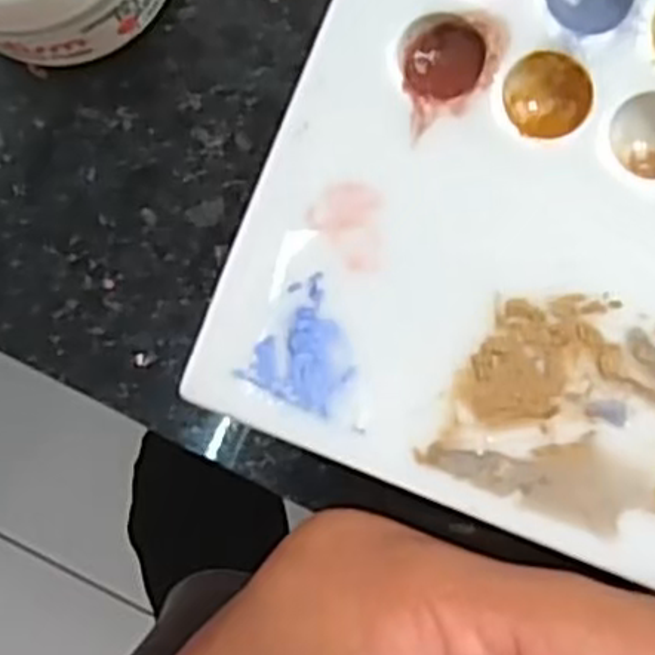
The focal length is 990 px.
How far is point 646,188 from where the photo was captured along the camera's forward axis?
0.396ft

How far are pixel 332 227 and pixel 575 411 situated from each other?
0.037 m

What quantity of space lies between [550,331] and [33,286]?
6.9 cm

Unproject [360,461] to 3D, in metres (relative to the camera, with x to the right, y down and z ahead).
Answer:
(0.004, 0.017, 0.121)

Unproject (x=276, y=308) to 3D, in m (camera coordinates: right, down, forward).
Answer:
(-0.006, -0.002, 0.122)

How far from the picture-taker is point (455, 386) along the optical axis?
121 mm

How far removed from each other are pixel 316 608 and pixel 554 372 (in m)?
0.040

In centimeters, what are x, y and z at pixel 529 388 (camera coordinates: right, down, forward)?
(2.5, 0.8, 12.0)

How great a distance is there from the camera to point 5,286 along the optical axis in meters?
0.136

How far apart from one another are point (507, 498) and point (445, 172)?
0.133 ft

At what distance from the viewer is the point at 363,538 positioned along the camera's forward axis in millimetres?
121

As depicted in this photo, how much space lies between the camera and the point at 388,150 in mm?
122

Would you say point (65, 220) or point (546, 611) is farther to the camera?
point (65, 220)

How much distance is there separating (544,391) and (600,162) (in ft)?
0.094

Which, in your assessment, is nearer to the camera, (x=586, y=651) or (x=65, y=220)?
(x=586, y=651)

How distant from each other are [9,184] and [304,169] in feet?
0.142

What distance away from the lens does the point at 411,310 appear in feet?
0.398

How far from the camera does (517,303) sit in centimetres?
12.1

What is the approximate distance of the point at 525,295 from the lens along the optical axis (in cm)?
12.1

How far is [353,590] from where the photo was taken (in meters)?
0.114
